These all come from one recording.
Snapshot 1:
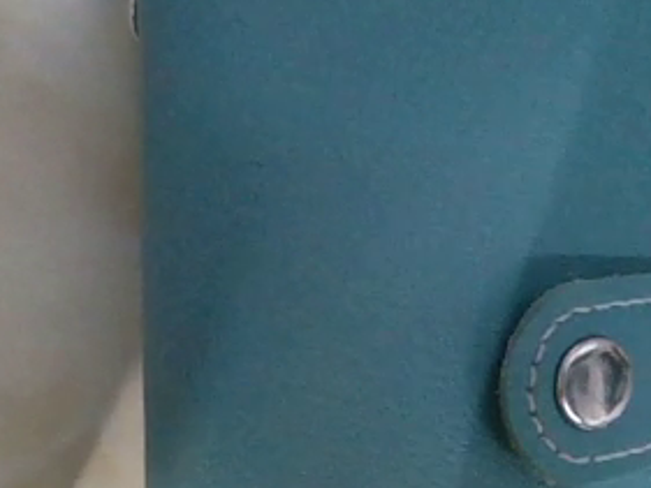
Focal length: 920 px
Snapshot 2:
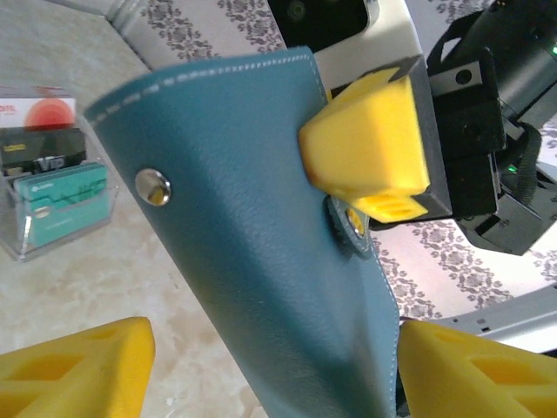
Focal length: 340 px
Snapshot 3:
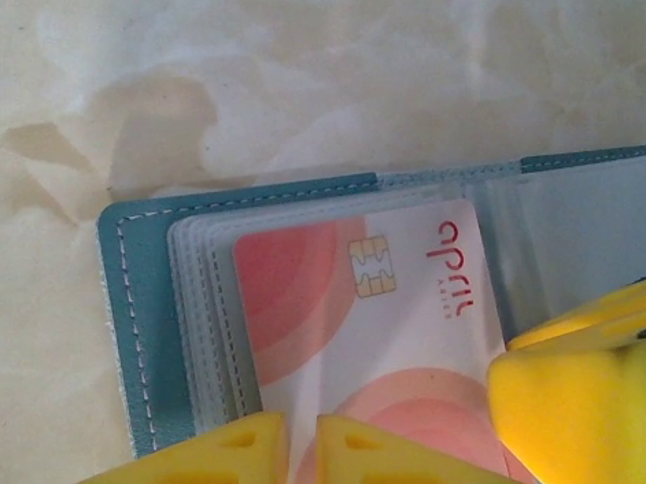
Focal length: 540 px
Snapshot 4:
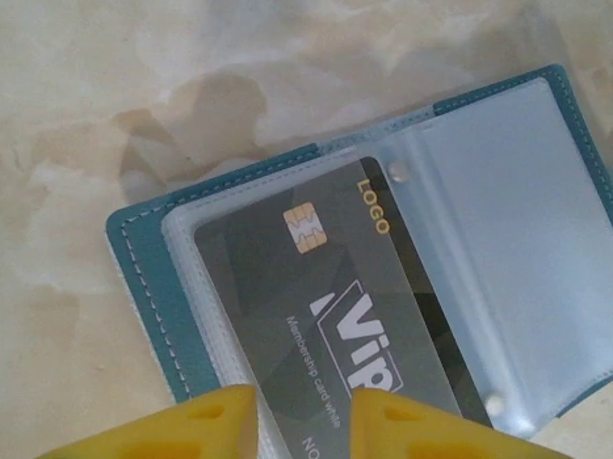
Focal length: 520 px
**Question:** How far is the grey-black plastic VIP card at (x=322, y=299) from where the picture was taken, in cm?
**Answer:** 12.7

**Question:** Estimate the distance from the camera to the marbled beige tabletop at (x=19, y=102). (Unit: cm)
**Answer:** 11.9

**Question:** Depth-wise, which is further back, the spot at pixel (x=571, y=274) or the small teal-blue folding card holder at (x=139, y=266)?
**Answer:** spot at pixel (x=571, y=274)

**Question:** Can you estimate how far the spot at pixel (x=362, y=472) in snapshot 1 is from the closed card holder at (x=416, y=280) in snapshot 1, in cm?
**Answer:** 2.0

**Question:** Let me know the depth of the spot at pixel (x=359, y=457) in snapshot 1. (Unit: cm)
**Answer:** 9.1

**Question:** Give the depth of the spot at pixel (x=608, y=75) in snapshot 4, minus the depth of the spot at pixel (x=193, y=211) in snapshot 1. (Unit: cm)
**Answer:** 11.1

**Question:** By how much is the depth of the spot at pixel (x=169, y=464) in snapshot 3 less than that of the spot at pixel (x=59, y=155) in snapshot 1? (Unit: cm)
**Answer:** 2.5

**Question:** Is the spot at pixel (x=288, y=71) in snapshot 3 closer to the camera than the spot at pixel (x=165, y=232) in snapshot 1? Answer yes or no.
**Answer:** No

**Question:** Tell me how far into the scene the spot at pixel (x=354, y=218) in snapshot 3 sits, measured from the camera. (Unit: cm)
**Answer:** 10.8

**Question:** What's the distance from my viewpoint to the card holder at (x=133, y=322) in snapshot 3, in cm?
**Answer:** 9.5

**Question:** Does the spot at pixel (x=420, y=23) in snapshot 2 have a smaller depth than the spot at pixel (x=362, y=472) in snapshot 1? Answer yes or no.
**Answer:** No

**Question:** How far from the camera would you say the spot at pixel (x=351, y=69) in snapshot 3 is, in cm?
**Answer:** 12.6

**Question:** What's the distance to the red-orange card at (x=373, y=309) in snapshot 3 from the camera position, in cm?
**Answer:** 10.6

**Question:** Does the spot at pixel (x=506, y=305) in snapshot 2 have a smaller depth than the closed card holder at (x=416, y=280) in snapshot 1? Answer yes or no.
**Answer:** No

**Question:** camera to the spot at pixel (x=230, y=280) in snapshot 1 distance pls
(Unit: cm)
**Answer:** 8.5

